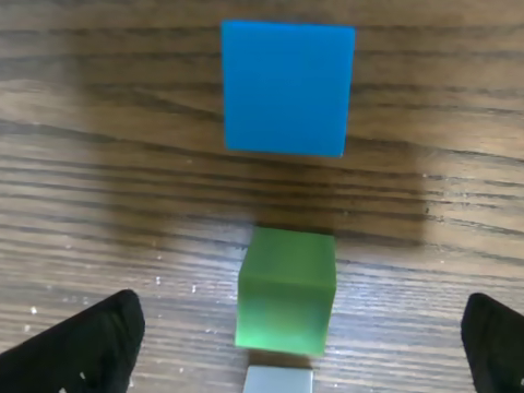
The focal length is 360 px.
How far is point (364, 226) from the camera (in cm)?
11.6
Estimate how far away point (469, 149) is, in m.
0.104
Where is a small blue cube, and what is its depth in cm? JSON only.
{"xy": [286, 60], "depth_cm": 7.2}
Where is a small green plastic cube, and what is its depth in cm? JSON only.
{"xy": [286, 294], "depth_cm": 9.4}
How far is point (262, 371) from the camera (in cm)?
13.9
